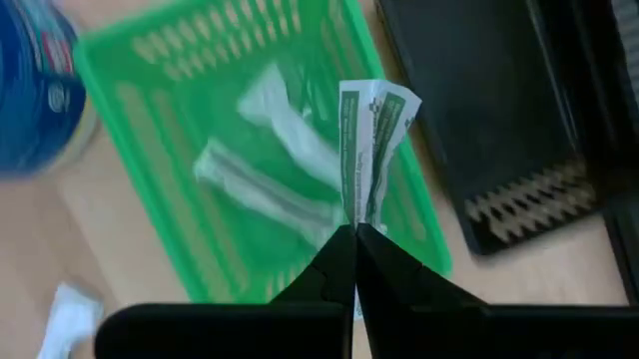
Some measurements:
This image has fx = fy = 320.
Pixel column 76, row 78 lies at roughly 0.161 meters from the camera.
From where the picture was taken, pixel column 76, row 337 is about 0.199 meters away.
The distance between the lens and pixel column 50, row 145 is 0.159 meters.
